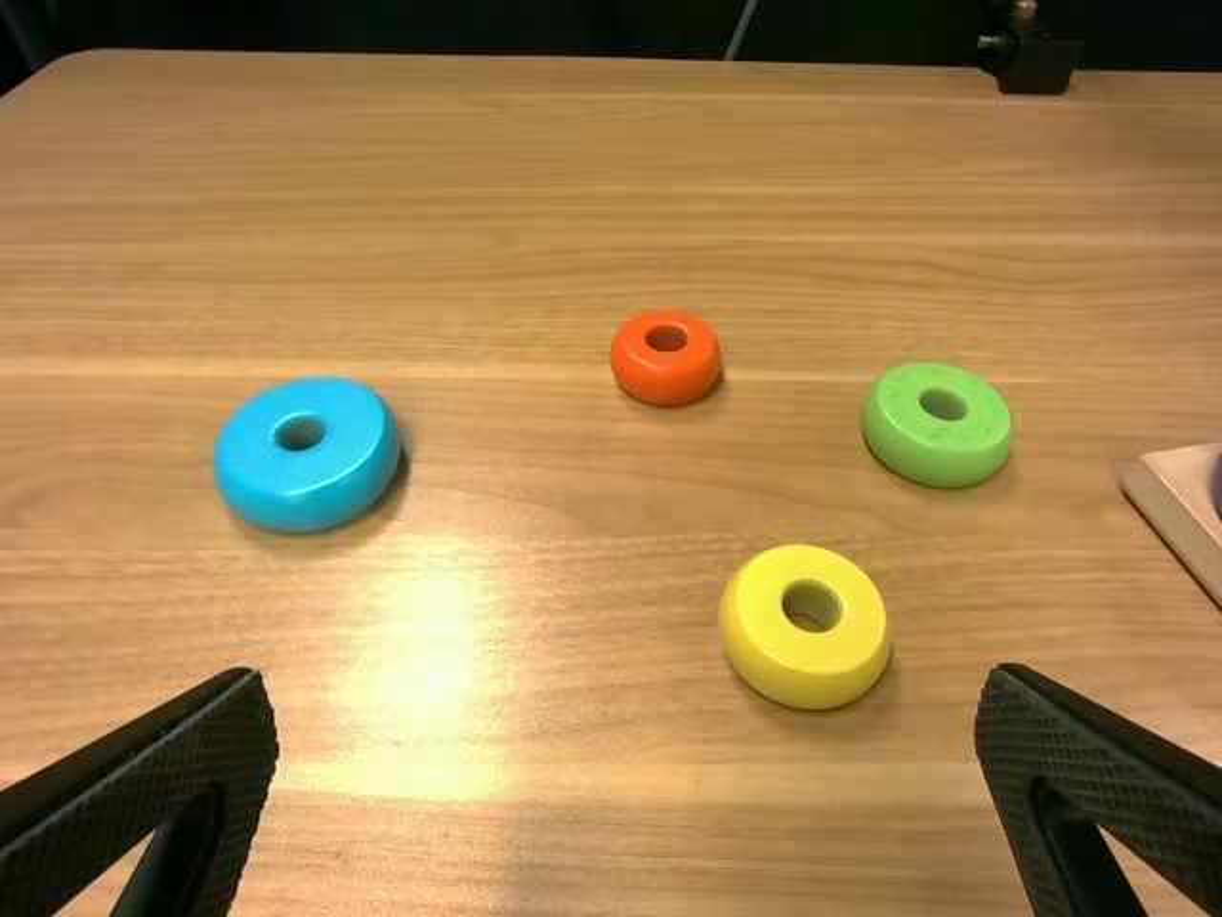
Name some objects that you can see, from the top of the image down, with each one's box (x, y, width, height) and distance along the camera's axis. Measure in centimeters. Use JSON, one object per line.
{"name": "black clamp", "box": [978, 0, 107, 96], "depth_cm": 49.8}
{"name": "red-orange ring", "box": [611, 309, 111, 98], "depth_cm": 28.4}
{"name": "green ring", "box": [863, 363, 149, 124], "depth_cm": 26.2}
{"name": "blue ring", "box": [214, 378, 187, 155], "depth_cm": 24.4}
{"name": "wooden board", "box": [1121, 443, 101, 163], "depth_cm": 24.5}
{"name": "yellow ring", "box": [720, 544, 170, 165], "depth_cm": 19.8}

